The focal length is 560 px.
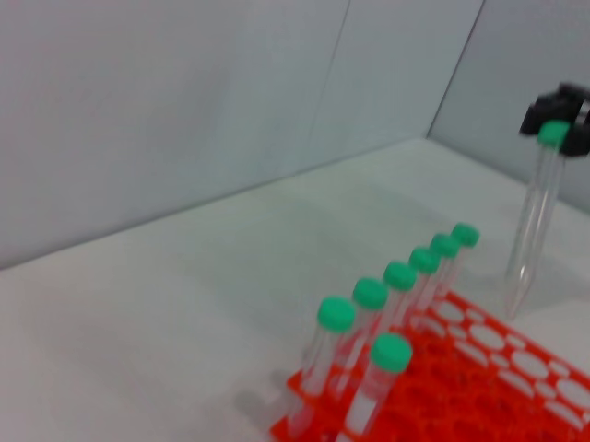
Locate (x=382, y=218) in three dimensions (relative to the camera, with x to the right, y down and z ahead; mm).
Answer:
(110, -5, 665)

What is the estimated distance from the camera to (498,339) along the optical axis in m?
0.449

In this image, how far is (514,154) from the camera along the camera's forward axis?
3.143 feet

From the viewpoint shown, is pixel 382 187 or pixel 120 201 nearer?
pixel 120 201

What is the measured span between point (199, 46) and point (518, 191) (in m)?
0.590

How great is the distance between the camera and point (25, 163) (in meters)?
0.406

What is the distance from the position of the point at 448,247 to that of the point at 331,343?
0.144m

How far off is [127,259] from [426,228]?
36.7 cm

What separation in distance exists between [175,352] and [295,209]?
0.268 m

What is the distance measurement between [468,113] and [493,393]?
2.281 ft

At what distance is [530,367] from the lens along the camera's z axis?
1.474 feet

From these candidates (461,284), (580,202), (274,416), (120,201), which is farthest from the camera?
(580,202)

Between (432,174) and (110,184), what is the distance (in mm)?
513

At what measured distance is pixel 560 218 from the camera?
2.677ft

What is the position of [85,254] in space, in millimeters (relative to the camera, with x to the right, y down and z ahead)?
(-165, 25, 458)

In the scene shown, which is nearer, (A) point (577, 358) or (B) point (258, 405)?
(B) point (258, 405)

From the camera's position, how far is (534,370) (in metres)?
0.446

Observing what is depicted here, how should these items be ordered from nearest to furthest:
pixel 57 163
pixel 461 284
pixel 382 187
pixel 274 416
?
pixel 274 416, pixel 57 163, pixel 461 284, pixel 382 187

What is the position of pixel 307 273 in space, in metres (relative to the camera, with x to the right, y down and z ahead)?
(0.017, 0.047, 0.517)

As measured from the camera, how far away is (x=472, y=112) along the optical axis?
98.1cm

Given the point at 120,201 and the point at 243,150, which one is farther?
the point at 243,150

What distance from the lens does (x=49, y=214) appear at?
1.459 ft

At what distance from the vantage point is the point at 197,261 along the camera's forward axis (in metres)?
0.489
